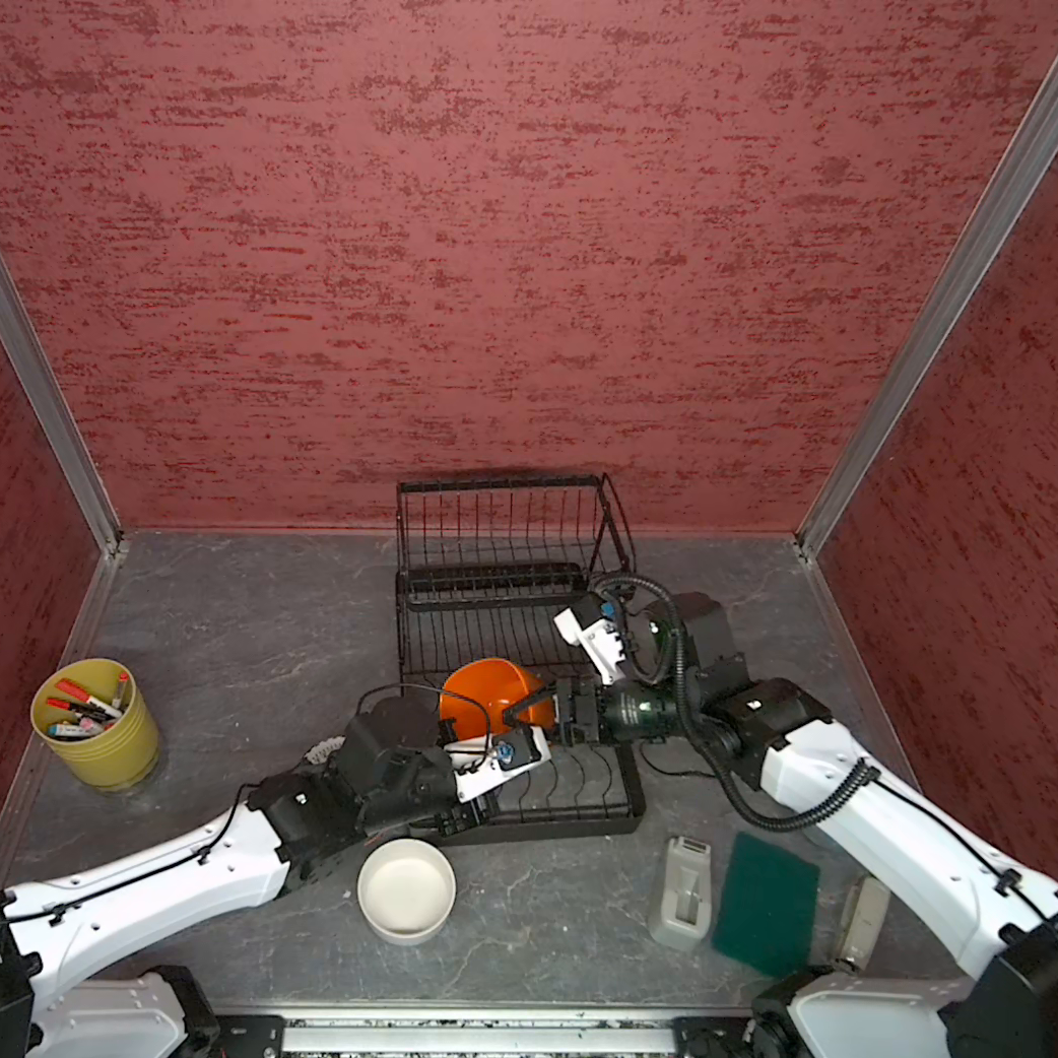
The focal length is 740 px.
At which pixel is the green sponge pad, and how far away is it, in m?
(767, 911), 0.852 m
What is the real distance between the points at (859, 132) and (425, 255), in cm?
49.4
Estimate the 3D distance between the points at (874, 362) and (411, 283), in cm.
66.1
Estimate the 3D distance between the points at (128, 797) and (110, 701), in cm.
12.6
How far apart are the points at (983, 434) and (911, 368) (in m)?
0.158
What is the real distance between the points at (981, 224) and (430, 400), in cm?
69.5
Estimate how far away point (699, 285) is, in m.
0.936
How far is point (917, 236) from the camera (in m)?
0.897
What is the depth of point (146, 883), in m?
0.481
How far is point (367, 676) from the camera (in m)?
1.058
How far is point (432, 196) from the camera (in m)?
0.847
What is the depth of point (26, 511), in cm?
103.9
